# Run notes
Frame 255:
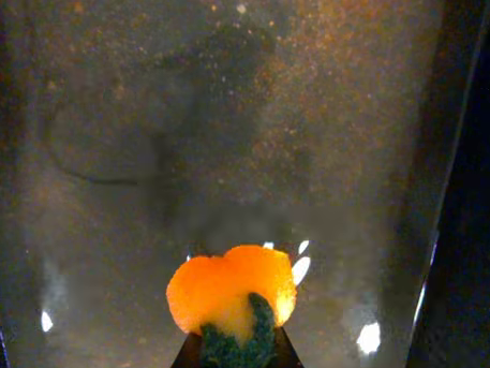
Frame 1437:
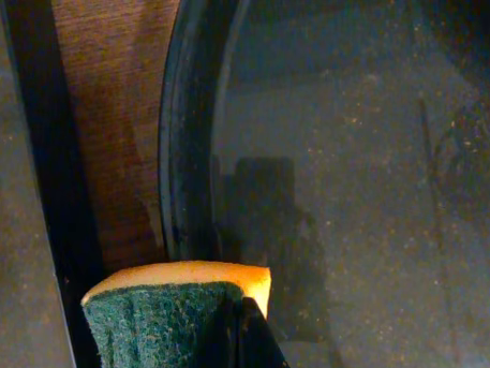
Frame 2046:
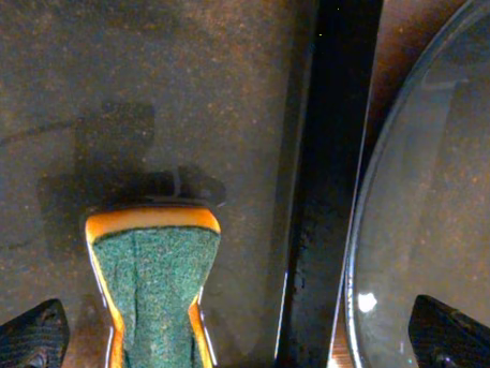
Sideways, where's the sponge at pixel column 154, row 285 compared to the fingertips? Measured left/right from the fingertips, the sponge at pixel column 154, row 285 sits 1.3 in to the left.
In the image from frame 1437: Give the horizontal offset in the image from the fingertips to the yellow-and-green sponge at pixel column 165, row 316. The side-to-side move that centers the gripper on the yellow-and-green sponge at pixel column 165, row 316 is 0.8 in to the left.
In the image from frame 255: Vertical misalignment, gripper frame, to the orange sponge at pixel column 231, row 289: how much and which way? The vertical component of the orange sponge at pixel column 231, row 289's offset from the gripper axis, in the wrist image, is 0.5 in up.
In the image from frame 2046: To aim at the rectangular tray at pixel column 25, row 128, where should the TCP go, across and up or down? To line the gripper up with the rectangular tray at pixel column 25, row 128, it should move 3.5 in to the left and 1.3 in up.
